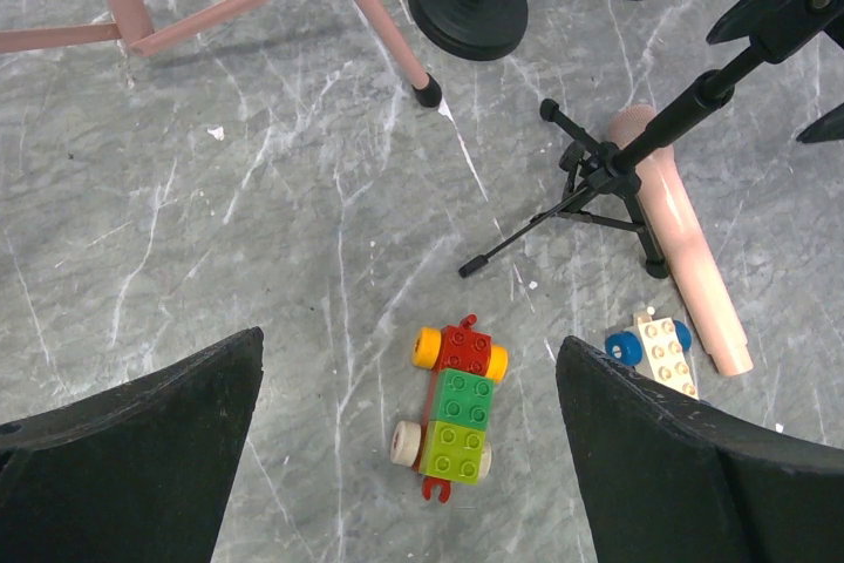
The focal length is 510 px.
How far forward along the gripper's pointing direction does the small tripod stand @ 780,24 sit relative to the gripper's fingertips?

Around 14.6 cm

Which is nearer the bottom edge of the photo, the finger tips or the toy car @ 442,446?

The toy car @ 442,446

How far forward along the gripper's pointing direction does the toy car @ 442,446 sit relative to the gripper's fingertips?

Around 3.3 cm

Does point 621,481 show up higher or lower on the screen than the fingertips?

Lower

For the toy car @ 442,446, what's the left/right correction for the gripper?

Right 1.4 cm

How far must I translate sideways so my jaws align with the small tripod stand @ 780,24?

Right 15.8 cm

